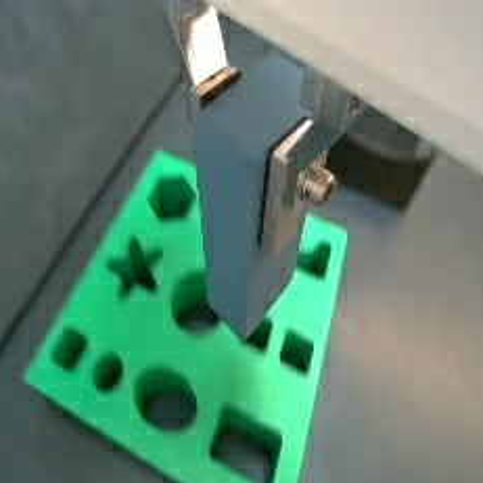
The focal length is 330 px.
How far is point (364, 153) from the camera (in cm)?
39.2
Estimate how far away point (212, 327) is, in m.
0.35
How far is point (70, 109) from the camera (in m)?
0.40
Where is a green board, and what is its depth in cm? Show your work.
Position in the image: (139, 341)
Edge pixels: (90, 262), (315, 391)
Size in the image = √((315 - 90)² + (391 - 262)²) = 259 px
Actual size ≈ 22.7 cm
Distance from the camera = focal length × actual size / size in the image = 330 × 22.7 / 259 = 28.9 cm
